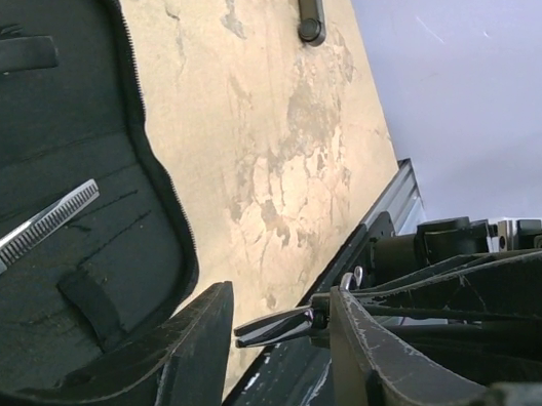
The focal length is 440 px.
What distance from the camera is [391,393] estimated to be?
0.061 m

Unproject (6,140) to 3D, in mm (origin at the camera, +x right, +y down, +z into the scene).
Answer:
(-117, -27, 204)

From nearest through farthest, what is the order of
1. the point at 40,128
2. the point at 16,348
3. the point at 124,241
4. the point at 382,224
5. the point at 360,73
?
the point at 16,348, the point at 40,128, the point at 124,241, the point at 382,224, the point at 360,73

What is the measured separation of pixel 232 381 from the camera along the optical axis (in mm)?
309

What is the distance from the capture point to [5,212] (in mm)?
202

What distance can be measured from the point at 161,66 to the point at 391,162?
0.483 meters

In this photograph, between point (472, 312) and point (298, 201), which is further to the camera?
point (298, 201)

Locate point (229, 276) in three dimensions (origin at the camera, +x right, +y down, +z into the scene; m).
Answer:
(-0.030, 0.054, 0.328)

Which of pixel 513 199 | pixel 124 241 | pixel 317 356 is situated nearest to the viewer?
pixel 124 241

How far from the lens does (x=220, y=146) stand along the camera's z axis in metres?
0.347

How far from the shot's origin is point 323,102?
1.721ft

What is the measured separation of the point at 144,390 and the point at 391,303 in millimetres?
119

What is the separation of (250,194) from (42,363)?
0.206 m

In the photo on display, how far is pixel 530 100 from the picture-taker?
0.631 metres

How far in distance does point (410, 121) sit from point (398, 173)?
93 mm

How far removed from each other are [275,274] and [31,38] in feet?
0.820

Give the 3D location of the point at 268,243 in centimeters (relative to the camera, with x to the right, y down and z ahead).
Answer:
(-0.2, 3.5, 37.6)

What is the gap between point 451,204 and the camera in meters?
0.755

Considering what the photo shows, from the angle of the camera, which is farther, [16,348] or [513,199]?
[513,199]

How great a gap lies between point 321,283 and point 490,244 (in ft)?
0.556

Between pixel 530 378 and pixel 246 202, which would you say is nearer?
pixel 530 378

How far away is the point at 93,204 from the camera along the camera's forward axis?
0.240m

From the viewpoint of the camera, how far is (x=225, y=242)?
0.330 m
